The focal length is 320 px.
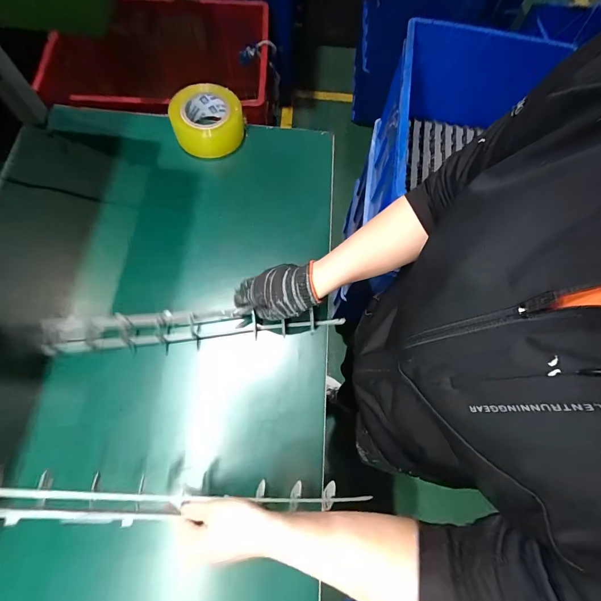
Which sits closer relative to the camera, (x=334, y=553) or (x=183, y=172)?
(x=334, y=553)

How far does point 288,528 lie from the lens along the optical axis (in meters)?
0.334

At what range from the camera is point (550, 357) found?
185mm

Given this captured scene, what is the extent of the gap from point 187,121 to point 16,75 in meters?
0.303

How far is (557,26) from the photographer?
124.5cm

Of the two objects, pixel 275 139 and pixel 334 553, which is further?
pixel 275 139

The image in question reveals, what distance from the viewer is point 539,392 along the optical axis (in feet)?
0.620

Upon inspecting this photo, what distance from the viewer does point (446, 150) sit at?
36.96 inches

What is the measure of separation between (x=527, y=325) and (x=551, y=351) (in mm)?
19

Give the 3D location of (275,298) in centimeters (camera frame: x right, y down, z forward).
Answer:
(-3.5, -0.3, 45.2)

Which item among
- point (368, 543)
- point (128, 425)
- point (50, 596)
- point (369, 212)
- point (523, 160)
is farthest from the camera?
point (369, 212)

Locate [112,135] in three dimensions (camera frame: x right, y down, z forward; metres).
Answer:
(-0.364, -0.319, 0.624)

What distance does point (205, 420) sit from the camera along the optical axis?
539 millimetres

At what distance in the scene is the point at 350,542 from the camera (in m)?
0.320

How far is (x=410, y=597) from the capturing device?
0.280m

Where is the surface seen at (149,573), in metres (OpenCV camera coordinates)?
(-0.318, 0.576, 0.680)

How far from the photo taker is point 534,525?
0.685ft

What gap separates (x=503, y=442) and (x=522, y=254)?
0.413 ft

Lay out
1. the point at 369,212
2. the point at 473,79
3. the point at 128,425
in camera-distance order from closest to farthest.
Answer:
the point at 128,425
the point at 369,212
the point at 473,79

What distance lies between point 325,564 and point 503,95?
145.8 cm

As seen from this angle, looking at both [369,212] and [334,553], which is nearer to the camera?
[334,553]

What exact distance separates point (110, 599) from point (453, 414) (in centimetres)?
80.6

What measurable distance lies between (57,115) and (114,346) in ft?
1.656
